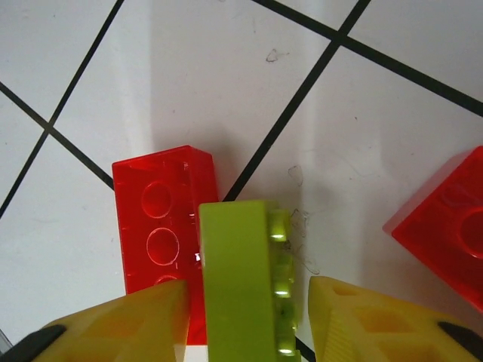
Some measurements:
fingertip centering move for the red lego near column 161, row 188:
left: 3 cm, then up: 3 cm
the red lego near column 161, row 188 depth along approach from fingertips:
2 cm
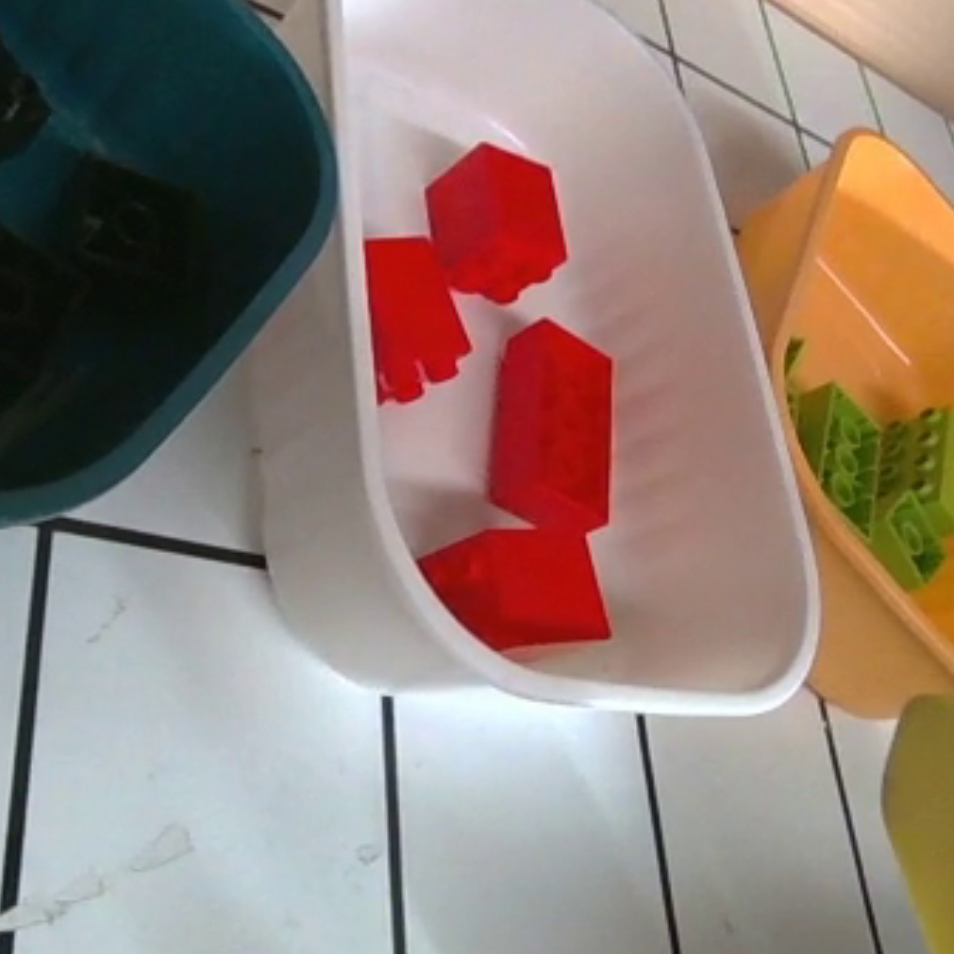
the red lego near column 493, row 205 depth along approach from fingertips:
28 cm
